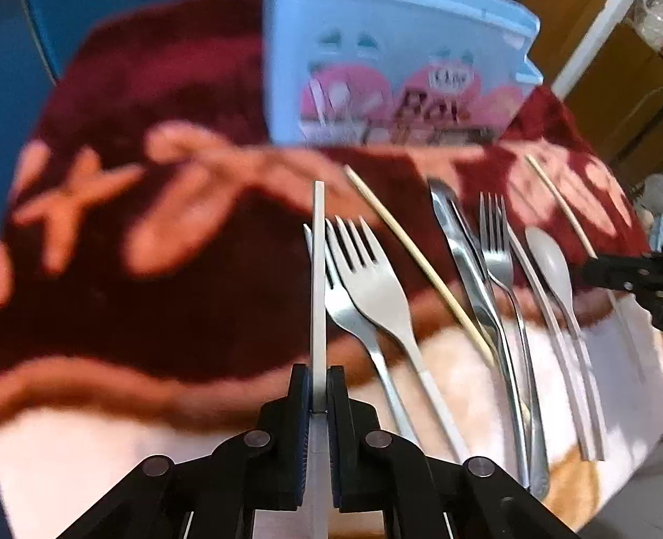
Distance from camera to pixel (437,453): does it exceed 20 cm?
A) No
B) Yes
A
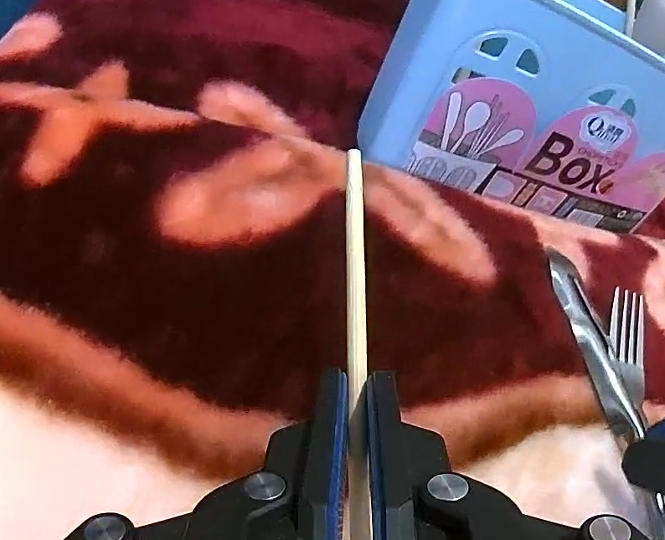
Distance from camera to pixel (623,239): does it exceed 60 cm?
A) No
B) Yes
A
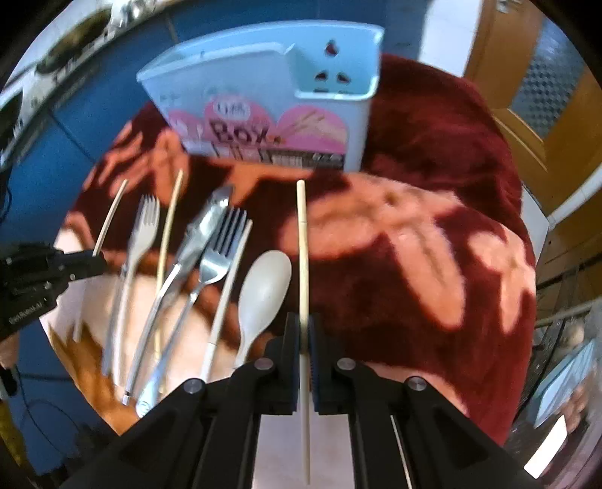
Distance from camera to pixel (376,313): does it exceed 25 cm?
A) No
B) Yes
A
